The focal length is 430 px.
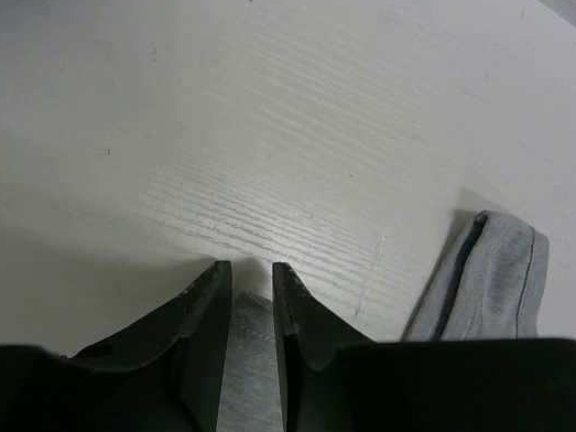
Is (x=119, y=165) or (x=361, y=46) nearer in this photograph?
(x=119, y=165)

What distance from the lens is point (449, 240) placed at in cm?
19.6

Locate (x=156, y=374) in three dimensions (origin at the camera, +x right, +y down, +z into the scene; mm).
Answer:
(-20, 24, 64)

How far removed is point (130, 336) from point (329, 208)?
0.343 feet

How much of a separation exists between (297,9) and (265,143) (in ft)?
0.179

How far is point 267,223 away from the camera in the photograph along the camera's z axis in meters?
0.160

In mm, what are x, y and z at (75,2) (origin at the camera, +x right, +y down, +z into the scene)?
(-68, -68, 134)

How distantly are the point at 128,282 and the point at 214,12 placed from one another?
0.326ft

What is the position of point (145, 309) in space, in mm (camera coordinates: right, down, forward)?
(-48, 31, 141)

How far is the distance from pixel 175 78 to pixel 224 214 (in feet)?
0.163

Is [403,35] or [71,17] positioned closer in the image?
[71,17]

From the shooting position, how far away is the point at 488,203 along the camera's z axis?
0.206 m

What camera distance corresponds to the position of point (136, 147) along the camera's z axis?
0.141m

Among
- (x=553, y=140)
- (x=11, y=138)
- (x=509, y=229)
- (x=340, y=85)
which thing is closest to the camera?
(x=11, y=138)

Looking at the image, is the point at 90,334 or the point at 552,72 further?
the point at 552,72

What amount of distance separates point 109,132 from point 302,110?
7.1cm

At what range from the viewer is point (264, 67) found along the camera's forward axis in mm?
160

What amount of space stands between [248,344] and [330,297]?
0.124ft

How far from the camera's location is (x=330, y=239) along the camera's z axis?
0.561 feet

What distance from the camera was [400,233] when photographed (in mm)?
185

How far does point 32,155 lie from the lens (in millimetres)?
128

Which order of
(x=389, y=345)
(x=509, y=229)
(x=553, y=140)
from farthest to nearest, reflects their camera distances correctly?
(x=553, y=140) → (x=509, y=229) → (x=389, y=345)

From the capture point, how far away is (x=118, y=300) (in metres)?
0.138
